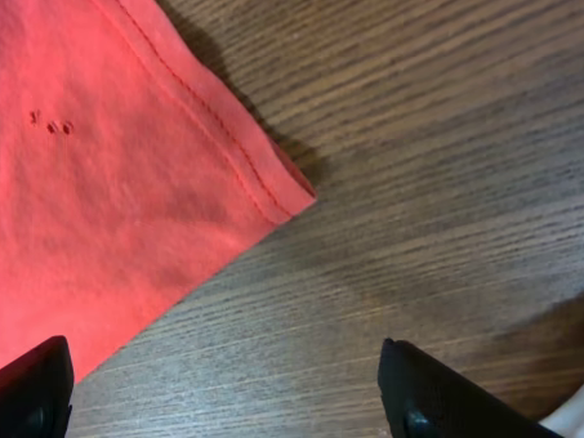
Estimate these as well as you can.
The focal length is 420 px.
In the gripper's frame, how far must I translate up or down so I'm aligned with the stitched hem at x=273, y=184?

0.9 inches up.

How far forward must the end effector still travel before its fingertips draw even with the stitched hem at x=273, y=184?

~1.9 inches.

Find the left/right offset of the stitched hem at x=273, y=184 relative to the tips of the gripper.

0.5 inches right.

